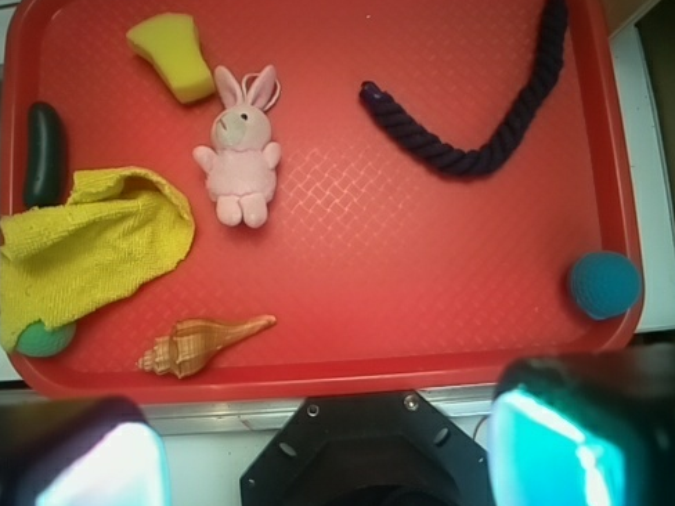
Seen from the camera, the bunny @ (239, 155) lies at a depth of 11.2 inches.
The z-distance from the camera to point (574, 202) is 12.7 inches.
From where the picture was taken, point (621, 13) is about 12.6 inches away.
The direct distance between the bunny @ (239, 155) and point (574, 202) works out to 9.2 inches.
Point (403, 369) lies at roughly 11.5 inches from the camera.
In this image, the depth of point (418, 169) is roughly 12.6 inches.
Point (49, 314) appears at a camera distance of 11.0 inches.
